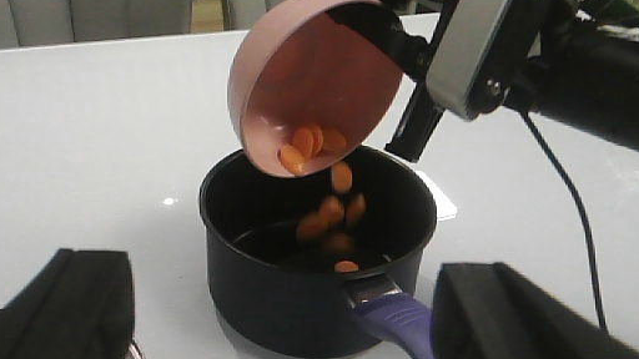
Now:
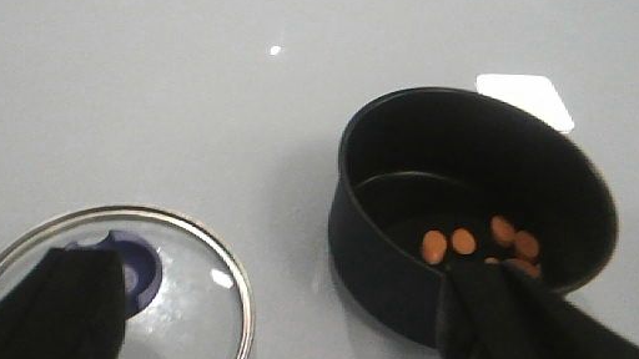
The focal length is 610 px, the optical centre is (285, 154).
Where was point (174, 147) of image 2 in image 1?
[53, 247]
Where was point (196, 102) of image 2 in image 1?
[71, 206]
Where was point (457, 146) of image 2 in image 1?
[310, 189]
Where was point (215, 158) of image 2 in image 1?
hidden
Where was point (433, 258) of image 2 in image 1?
hidden
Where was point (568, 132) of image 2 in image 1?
hidden
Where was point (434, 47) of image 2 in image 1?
hidden
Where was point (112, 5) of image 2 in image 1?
out of view
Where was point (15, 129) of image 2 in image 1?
out of view
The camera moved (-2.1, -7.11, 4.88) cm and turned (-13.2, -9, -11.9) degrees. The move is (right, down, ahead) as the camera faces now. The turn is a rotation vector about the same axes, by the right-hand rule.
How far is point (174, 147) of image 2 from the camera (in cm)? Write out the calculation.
Match in image 1: (53, 247)
Lens distortion: small
Corrected for the turn = (53, 247) rotated by (13.2, 9, 11.9) degrees = (158, 67)
Shift in y = 67 - 147 = -80 px
Pixels from centre = 67 - 154 = -87 px
Depth = (focal length · move down - pixels from centre · move ahead) / shift = (610 · (-7.11) - (-87) · 4.88) / (-80) = (-4337.1 - (-424.56)) / (-80) = -3912.54 / (-80) = 48.9 cm
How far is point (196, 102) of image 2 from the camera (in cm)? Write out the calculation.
Match in image 1: (71, 206)
Lens distortion: small
Corrected for the turn = (71, 206) rotated by (13.2, 9, 11.9) degrees = (180, 32)
Shift in y = 32 - 102 = -70 px
Pixels from centre = 32 - 154 = -122 px
Depth = (focal length · move down - pixels from centre · move ahead) / shift = (610 · (-7.11) - (-122) · 4.88) / (-70) = (-4337.1 - (-595.36)) / (-70) = -3741.74 / (-70) = 53.5 cm
